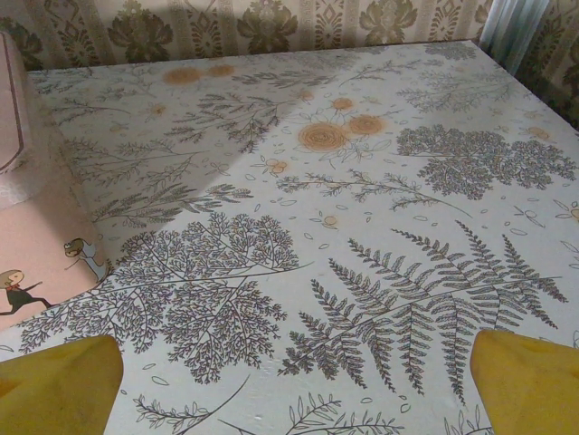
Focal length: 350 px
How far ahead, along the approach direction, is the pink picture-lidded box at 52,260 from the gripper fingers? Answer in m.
About 0.077 m.
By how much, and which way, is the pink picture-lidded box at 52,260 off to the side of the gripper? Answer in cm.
Left by 11.7 cm.
